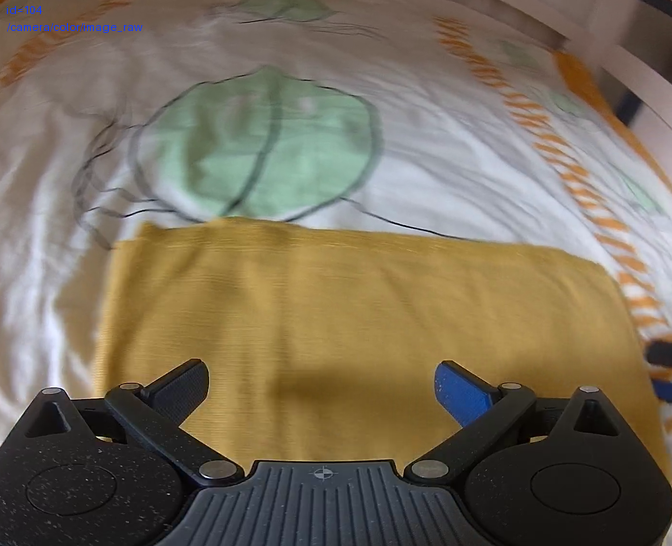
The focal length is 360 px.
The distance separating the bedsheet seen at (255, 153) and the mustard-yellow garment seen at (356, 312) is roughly 6.9 in.
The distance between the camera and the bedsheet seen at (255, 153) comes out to 11.6 in.
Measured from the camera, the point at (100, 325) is 6.5 in away.
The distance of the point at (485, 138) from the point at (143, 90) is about 16.3 in.
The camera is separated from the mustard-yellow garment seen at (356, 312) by 8.1 in.
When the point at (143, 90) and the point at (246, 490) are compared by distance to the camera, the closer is the point at (246, 490).
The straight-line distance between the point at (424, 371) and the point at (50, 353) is 8.4 in.
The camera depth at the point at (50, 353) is 6.0 in.
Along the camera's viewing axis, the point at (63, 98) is 11.4 in out.
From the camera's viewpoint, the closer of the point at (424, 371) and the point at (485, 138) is the point at (424, 371).
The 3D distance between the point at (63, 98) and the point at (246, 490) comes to 17.7 in.
